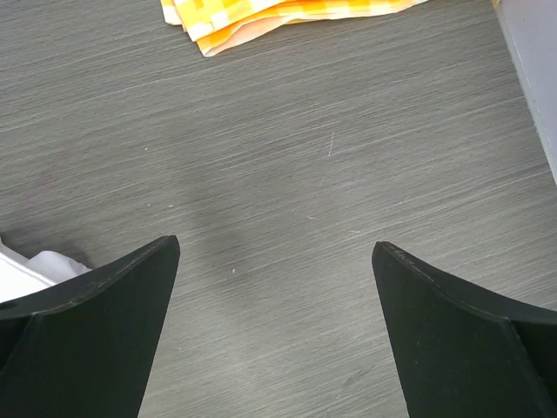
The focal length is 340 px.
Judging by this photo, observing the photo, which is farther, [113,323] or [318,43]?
[318,43]

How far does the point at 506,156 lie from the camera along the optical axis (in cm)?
37.7

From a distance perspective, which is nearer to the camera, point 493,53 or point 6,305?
point 6,305

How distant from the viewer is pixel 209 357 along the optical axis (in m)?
0.332

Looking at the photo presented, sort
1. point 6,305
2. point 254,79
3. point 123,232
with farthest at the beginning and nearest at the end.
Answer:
point 254,79 → point 123,232 → point 6,305

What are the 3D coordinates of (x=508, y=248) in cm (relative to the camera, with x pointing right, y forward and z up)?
(25.0, 36.8, -4.4)

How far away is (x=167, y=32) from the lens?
0.356 metres

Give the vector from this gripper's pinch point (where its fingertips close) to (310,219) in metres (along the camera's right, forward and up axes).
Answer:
(0.034, 0.203, 0.007)

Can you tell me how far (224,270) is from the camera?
13.39 inches

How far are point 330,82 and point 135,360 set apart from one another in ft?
1.094

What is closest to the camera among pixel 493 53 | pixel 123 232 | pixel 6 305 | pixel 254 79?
pixel 6 305

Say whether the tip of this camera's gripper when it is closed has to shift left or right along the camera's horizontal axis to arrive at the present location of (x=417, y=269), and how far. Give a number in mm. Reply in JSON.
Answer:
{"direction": "right", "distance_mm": 46}

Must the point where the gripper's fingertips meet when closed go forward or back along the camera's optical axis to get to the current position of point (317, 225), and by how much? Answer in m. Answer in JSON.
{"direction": "forward", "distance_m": 0.202}

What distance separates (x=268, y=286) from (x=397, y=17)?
12.95 inches

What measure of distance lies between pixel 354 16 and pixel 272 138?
0.164 meters

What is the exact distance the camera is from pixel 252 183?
1.148 feet

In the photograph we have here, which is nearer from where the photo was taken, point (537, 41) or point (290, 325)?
point (290, 325)

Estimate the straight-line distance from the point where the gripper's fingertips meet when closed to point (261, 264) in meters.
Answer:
0.199

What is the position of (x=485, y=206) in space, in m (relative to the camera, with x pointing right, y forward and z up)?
(0.225, 0.370, 0.002)

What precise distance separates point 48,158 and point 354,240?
31.9 cm

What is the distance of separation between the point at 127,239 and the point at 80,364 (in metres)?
0.277

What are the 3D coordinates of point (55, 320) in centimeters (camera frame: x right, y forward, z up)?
(-4.6, 6.9, -2.3)

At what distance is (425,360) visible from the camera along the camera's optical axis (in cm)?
9.7

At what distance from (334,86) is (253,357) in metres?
0.293

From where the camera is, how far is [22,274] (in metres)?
0.277

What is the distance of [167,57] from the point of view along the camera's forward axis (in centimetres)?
35.3

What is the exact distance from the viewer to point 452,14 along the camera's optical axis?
15.25 inches
